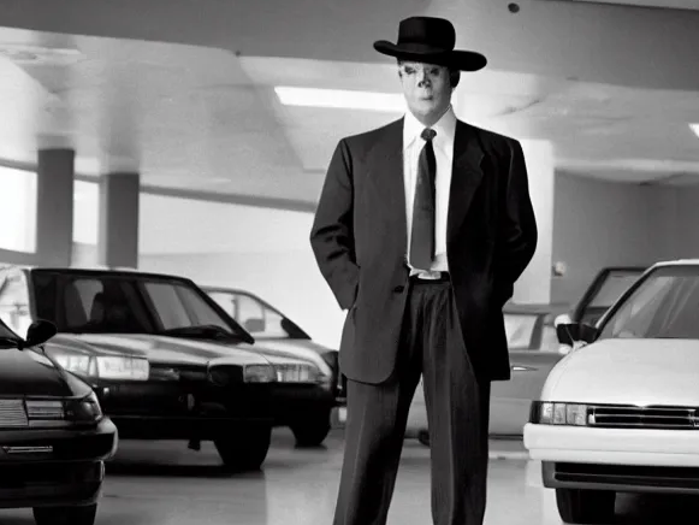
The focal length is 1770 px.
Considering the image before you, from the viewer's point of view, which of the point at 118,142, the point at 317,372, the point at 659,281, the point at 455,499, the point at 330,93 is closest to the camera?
the point at 455,499

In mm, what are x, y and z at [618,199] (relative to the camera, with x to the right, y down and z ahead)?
(3128, -733, 20663)

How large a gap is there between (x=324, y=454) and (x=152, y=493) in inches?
158

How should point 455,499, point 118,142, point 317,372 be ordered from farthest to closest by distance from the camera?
point 118,142
point 317,372
point 455,499

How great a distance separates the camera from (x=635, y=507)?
33.4 ft

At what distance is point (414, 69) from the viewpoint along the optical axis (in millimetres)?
5511

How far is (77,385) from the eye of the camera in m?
7.81

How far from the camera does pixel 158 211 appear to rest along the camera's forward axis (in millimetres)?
22221

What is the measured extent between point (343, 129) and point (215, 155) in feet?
8.14

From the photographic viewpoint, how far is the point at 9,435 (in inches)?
287

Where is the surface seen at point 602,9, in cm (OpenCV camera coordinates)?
(229, -230, 1615)

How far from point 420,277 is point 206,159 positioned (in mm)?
16819

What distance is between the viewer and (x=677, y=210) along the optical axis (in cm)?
2066

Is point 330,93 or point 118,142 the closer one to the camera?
point 330,93

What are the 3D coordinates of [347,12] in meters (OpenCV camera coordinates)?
(-0.02, -2.19, 15.60)

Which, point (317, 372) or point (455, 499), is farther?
point (317, 372)

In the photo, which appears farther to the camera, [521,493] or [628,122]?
[628,122]

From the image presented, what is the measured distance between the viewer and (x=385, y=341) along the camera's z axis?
532 centimetres

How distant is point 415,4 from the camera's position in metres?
15.5

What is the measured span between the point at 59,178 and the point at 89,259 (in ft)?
3.59

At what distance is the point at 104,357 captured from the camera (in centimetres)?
1124

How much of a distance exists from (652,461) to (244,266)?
13277 millimetres

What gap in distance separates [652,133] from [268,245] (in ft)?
15.9
